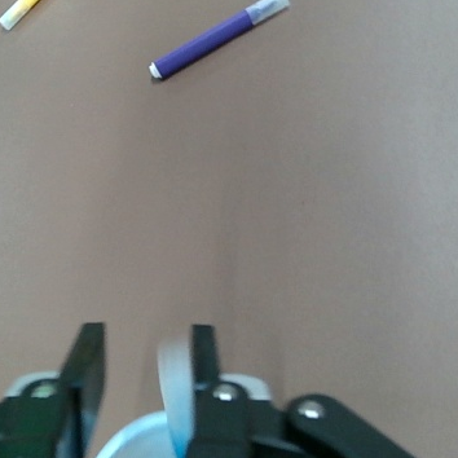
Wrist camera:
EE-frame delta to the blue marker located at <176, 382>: Right 8 mm, down 85 mm and forward 134 mm.
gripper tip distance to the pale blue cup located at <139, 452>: 98 mm.
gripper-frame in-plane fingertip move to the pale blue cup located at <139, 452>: Left 9 mm and down 77 mm.
